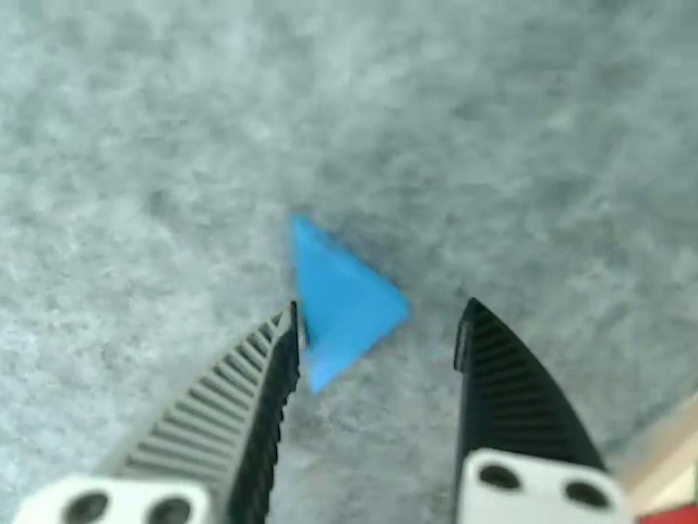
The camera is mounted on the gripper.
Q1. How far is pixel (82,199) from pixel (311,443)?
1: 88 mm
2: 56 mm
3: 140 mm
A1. 1: 88 mm

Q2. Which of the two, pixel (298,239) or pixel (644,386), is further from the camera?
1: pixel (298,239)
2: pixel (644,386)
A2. 2: pixel (644,386)

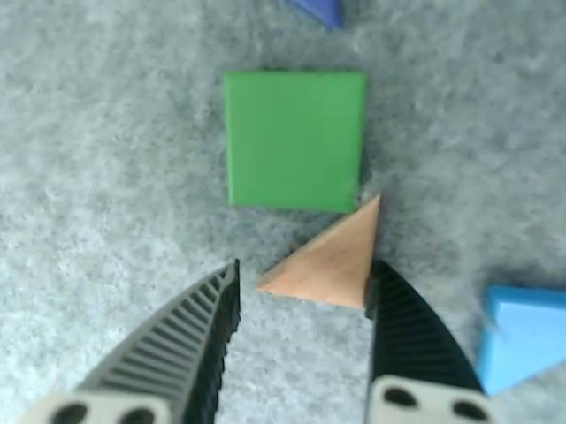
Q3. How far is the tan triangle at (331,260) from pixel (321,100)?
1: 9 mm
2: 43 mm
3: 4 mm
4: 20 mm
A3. 2: 43 mm

